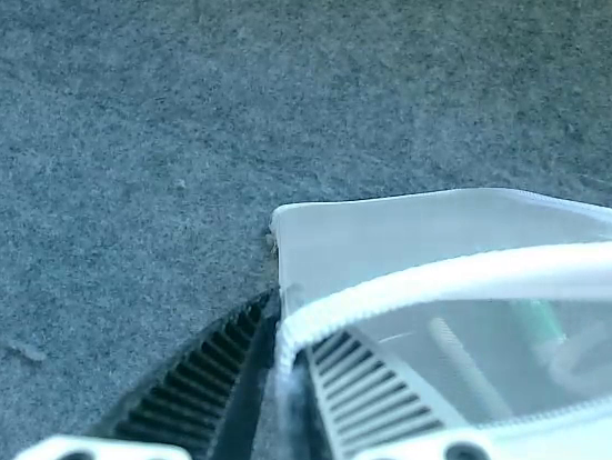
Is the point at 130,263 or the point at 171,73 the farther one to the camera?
the point at 171,73

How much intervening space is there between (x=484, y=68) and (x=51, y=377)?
0.324 metres

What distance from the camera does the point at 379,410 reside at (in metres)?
0.090

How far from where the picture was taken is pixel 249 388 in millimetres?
106

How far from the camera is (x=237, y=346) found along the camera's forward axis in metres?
0.114

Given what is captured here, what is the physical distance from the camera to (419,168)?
1.015ft

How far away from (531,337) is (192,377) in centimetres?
22.0

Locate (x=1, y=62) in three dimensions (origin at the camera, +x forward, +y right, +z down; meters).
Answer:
(0.343, -0.210, -0.115)

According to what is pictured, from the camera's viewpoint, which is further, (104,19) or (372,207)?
(104,19)

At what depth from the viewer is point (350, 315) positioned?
0.112 m

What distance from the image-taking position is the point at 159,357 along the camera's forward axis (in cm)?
29.0

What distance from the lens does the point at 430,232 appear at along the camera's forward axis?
0.281m

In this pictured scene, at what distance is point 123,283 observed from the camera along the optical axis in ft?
0.991

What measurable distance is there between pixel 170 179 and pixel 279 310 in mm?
207

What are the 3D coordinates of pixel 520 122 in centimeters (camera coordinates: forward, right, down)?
(31.3, 13.2, -6.6)

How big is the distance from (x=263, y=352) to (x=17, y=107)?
30.4 centimetres

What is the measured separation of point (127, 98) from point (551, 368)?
0.984 feet

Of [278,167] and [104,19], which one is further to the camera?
[104,19]

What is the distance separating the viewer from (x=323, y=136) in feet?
1.042

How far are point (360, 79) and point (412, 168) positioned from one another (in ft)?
0.225

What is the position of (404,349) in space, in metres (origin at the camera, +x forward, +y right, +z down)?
(0.267, 0.052, 0.063)
